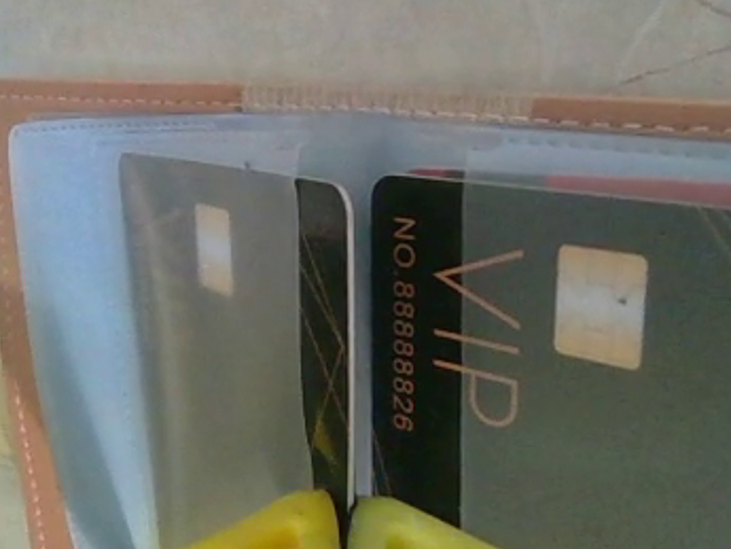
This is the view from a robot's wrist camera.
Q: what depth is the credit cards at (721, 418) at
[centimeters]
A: 8.2cm
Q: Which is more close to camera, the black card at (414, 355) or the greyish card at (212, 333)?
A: the black card
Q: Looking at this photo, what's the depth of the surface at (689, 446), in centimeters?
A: 8.5cm
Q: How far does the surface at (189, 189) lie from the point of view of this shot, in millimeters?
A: 121mm
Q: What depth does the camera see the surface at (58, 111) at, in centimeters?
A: 13.9cm
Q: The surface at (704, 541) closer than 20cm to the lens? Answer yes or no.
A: yes
